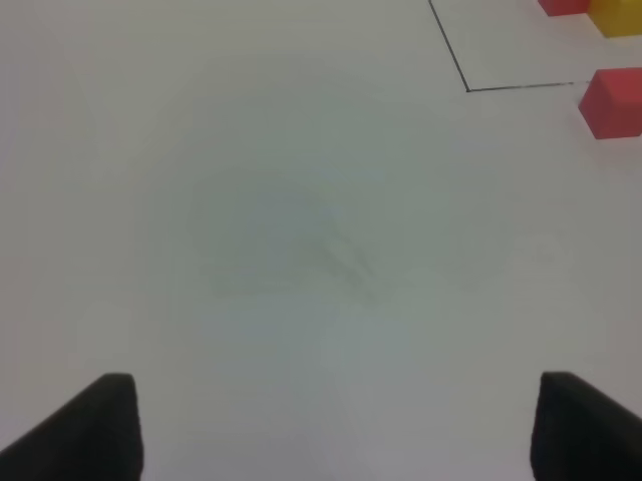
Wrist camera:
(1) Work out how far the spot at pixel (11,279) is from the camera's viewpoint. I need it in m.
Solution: 0.390 m
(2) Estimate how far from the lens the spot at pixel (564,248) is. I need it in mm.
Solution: 445 mm
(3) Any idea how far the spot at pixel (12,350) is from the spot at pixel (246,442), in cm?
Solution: 15.0 cm
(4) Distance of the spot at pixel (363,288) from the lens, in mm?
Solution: 409 mm
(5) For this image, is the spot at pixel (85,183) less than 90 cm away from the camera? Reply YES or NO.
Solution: YES
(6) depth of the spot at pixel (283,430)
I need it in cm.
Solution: 34.8 cm
